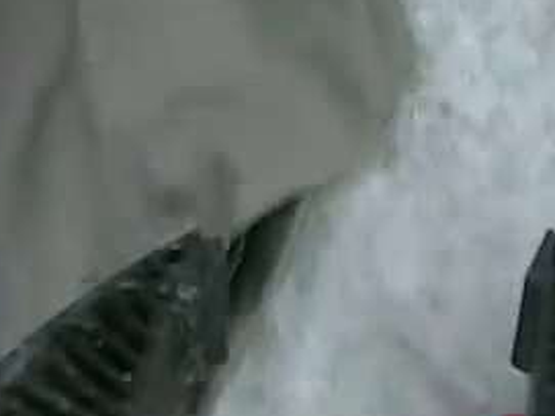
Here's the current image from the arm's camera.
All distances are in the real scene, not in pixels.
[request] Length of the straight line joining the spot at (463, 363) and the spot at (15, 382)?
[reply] 205 millimetres
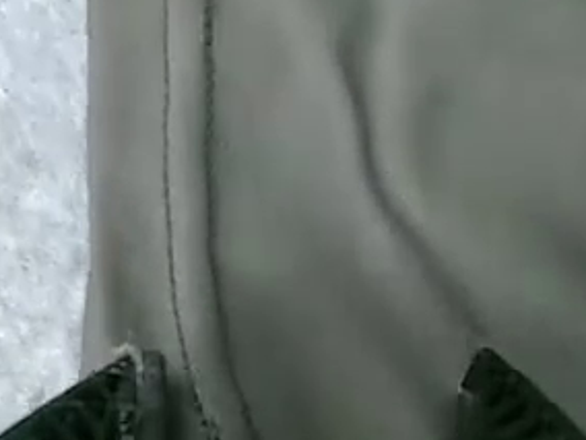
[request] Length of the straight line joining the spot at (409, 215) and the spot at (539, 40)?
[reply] 32 millimetres
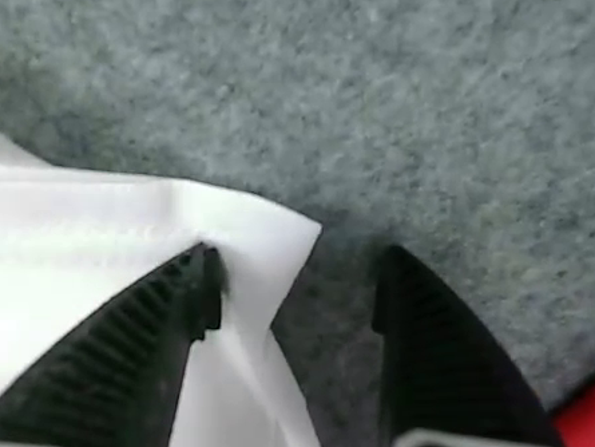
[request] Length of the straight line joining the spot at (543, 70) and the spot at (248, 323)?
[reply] 75 millimetres
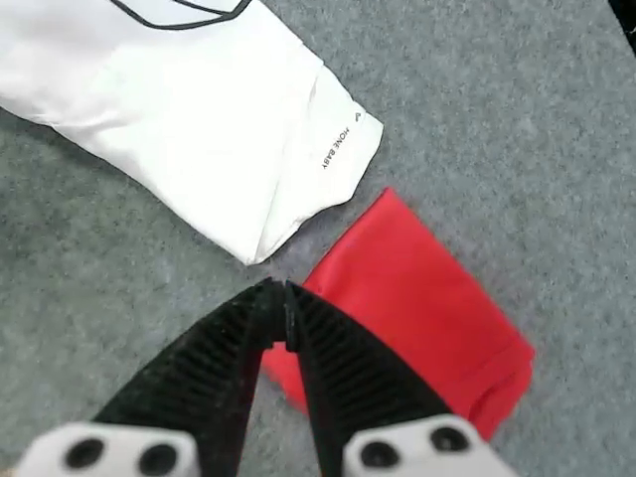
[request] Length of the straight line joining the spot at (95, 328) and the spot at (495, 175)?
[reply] 286 millimetres
